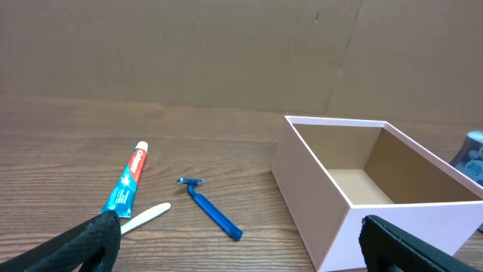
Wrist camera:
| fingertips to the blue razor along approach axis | 146 mm |
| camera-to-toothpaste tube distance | 295 mm |
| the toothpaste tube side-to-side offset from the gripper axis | 149 mm to the left |
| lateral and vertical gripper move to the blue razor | 16 mm to the left and 154 mm down |
